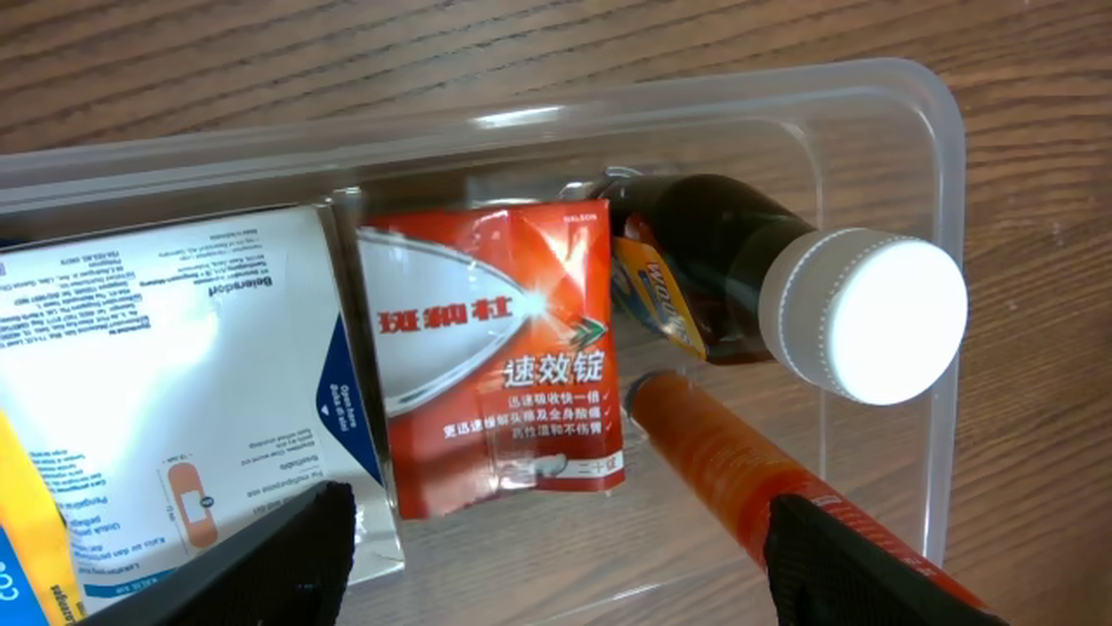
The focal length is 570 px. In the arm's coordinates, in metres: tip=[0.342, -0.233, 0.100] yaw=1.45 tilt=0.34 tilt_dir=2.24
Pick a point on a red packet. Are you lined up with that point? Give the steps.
Red packet: at (489, 279)
Where the gripper would land: (495, 383)
Offset right in the image ≈ -0.002 m
Offset up in the image ≈ 0.030 m
Image right, in the arm's axes = (cos(yaw), sin(yaw)) = (cos(1.45), sin(1.45)) = (0.121, 0.993)
Image up, in the arm's axes = (-sin(yaw), cos(yaw)) = (-0.993, 0.121)
Move = offset right × image right + offset up × image up = -0.002 × (0.121, 0.993) + 0.030 × (-0.993, 0.121) = (-0.030, 0.002) m
New position = tip + move = (0.342, -0.233) + (-0.030, 0.002) = (0.312, -0.231) m
Length of the move = √((-0.030)² + 0.002²) = 0.030 m
Lined up (within 0.02 m)? 0.030 ≥ 0.02, so no
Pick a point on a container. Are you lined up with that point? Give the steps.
Container: at (840, 136)
Where the gripper would land: (495, 383)
Offset right in the image ≈ 0.136 m
Offset up in the image ≈ 0.075 m
Image right, in the arm's axes = (cos(yaw), sin(yaw)) = (cos(1.45), sin(1.45)) = (0.121, 0.993)
Image up, in the arm's axes = (-sin(yaw), cos(yaw)) = (-0.993, 0.121)
Move = offset right × image right + offset up × image up = 0.136 × (0.121, 0.993) + 0.075 × (-0.993, 0.121) = (-0.058, 0.144) m
New position = tip + move = (0.342, -0.233) + (-0.058, 0.144) = (0.284, -0.089) m
Length of the move = √((-0.058)² + 0.144²) = 0.155 m
Lined up (within 0.02 m)? 0.155 ≥ 0.02, so no
